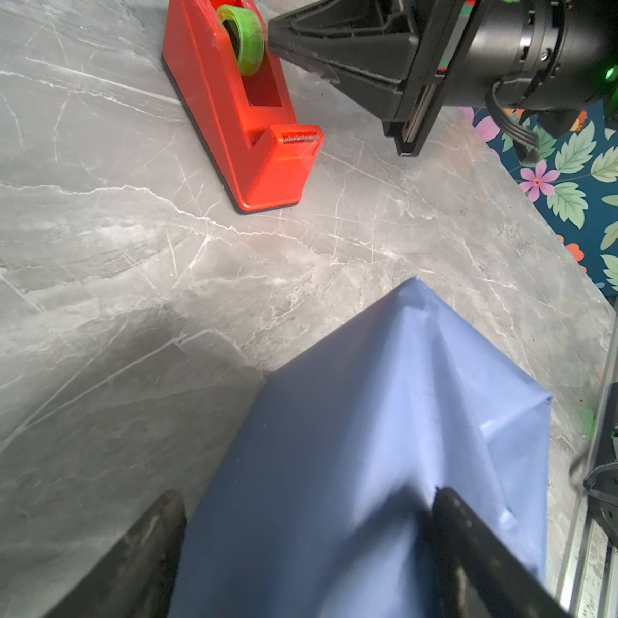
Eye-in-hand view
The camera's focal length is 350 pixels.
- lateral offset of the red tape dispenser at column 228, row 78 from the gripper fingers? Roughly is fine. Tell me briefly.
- Estimate: 5 cm left.
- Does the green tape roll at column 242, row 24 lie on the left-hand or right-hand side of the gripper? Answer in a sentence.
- That's left.
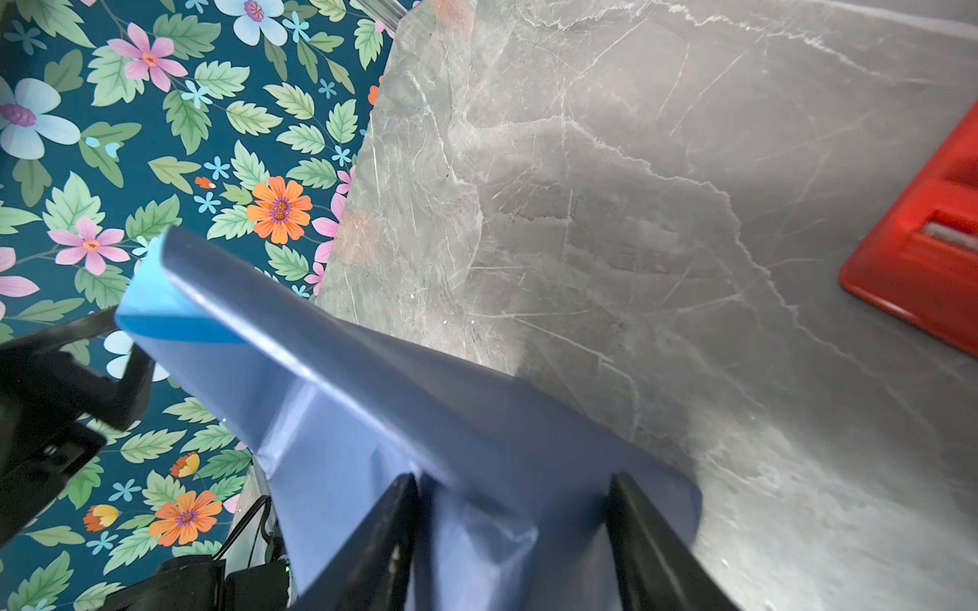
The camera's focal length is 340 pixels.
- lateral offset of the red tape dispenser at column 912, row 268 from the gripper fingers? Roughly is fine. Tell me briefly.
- Estimate: 11 cm right.
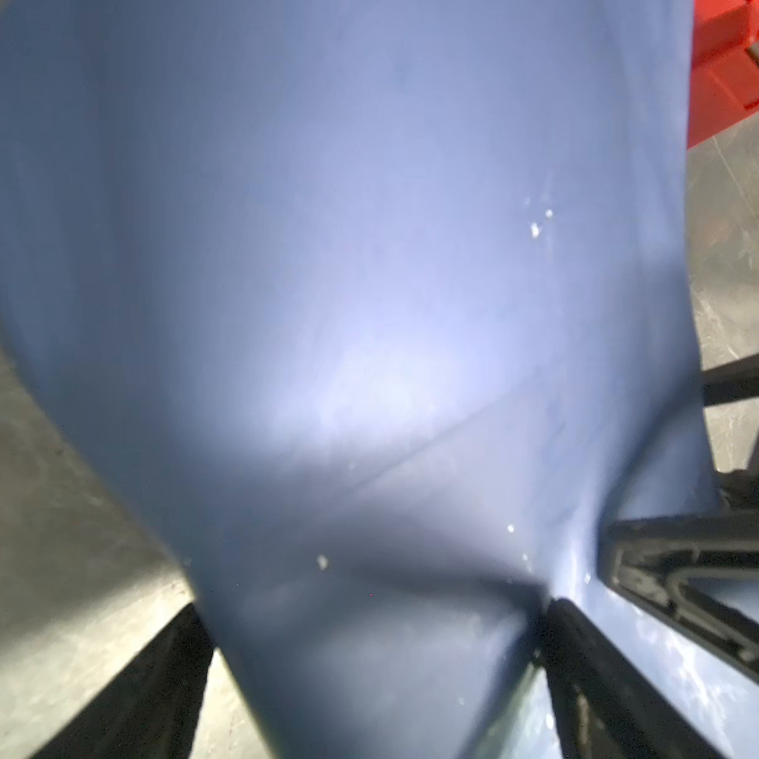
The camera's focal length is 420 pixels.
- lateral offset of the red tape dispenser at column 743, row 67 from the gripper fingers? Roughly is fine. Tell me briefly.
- Estimate: 14 cm right.
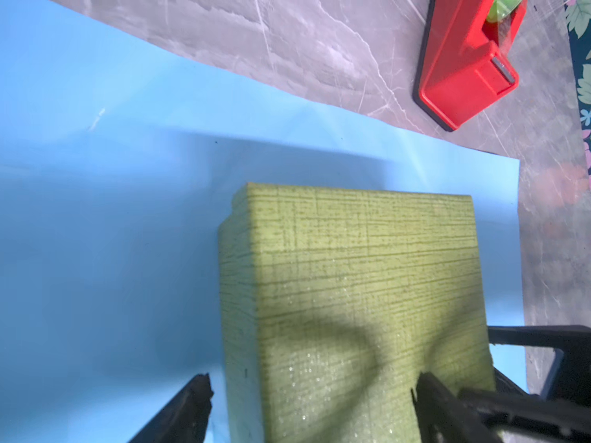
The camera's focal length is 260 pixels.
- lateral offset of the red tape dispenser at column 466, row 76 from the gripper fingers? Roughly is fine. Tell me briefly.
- Estimate: 13 cm right.
